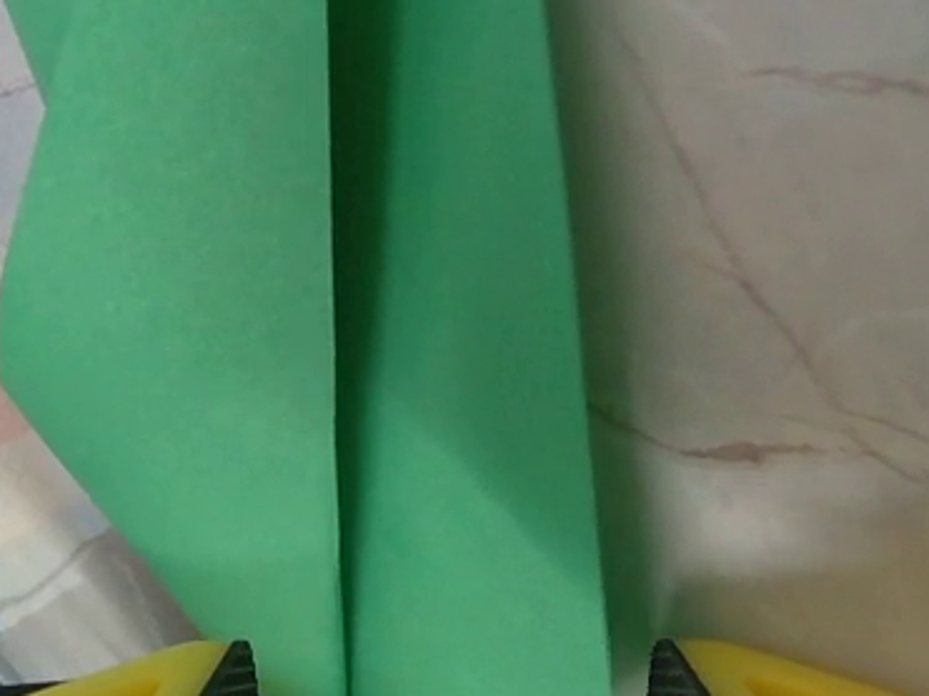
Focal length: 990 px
Q: Compute the distance along the gripper's forward axis from the finger tips to the green paper at (479, 667).
A: approx. 1.9cm
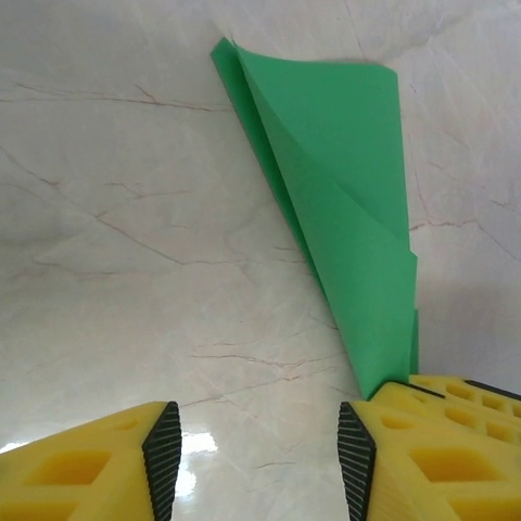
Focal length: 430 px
Q: Compute the distance along the gripper's forward axis from the finger tips to the green paper at (320, 119).
A: approx. 10.2cm
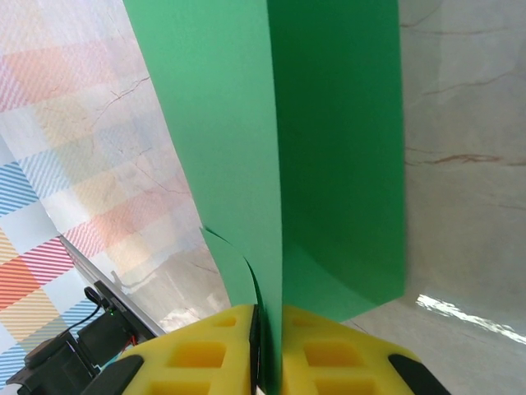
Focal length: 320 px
Q: Compute the distance along the gripper's forward axis from the finger tips to the green paper at (294, 169).
A: approx. 0.5cm
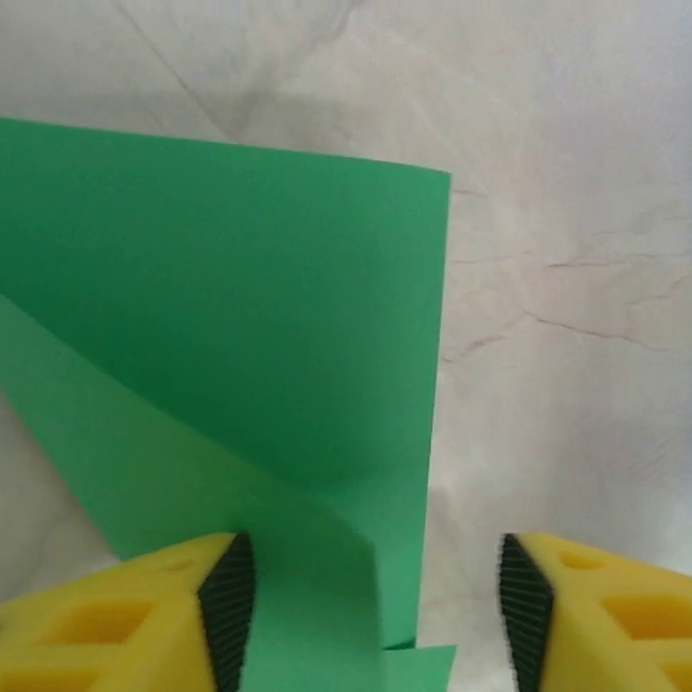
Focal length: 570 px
Q: Compute the distance along the gripper's forward axis from the finger tips to the paper at (203, 317).
A: approx. 2.8cm
